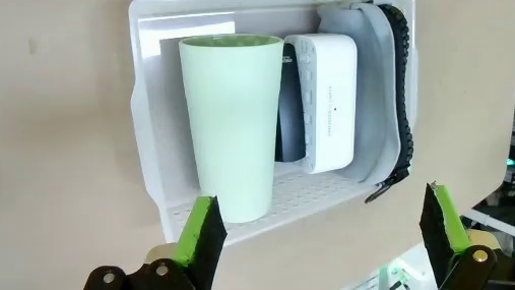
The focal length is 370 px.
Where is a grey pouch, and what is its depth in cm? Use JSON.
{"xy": [364, 22], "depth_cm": 32.5}
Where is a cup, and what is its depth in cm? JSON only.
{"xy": [230, 71], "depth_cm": 25.8}
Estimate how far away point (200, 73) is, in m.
0.261
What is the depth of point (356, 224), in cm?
45.3
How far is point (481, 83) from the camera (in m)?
0.513
